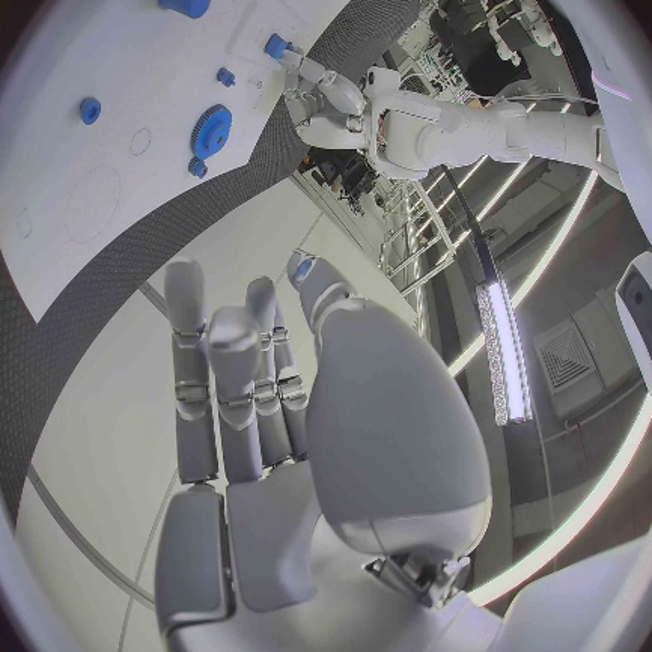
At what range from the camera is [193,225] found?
37.3cm

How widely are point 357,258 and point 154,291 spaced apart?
1436mm

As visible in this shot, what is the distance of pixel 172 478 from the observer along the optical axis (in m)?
0.947

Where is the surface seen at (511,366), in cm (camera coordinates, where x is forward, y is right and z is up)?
(46.4, 56.3, -9.2)

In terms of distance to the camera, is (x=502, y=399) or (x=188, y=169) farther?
(x=502, y=399)

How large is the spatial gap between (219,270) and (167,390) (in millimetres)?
682

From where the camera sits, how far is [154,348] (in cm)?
95.6

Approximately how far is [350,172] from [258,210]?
105.8 centimetres

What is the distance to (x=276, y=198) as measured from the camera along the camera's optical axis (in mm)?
1305

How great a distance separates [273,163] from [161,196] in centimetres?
38.6

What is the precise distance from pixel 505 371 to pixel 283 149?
0.835 metres

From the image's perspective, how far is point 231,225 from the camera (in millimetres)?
1168

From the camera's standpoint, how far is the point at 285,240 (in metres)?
1.403

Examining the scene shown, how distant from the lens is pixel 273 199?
1298 mm

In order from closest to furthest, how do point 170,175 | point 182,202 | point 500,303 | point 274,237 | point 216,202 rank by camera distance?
point 170,175
point 182,202
point 216,202
point 500,303
point 274,237

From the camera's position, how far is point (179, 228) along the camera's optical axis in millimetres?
326

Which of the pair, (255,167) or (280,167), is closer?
(255,167)

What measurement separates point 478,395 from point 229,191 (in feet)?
9.962

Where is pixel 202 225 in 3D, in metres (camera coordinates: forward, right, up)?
(0.415, -0.292, 0.194)

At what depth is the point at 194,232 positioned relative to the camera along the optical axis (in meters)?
0.399

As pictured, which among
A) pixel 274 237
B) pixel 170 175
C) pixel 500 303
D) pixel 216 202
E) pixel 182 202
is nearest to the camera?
pixel 170 175

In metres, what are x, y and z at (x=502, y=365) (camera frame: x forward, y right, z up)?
(0.486, 0.543, -0.090)

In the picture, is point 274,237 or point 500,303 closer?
point 500,303
